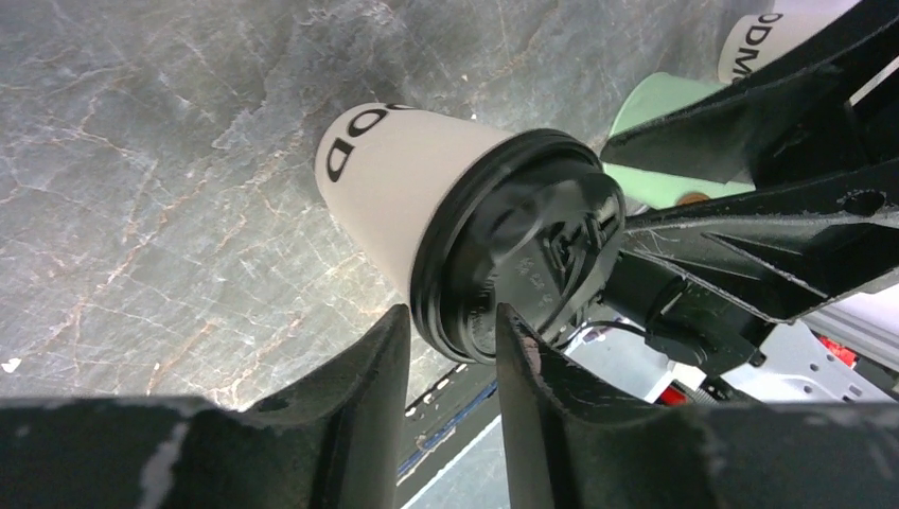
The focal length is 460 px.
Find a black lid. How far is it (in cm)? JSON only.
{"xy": [523, 235], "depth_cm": 13.4}
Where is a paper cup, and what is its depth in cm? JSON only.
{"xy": [765, 34], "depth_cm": 39.8}
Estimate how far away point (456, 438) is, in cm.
42.8
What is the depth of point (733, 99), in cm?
17.9
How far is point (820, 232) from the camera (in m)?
0.160
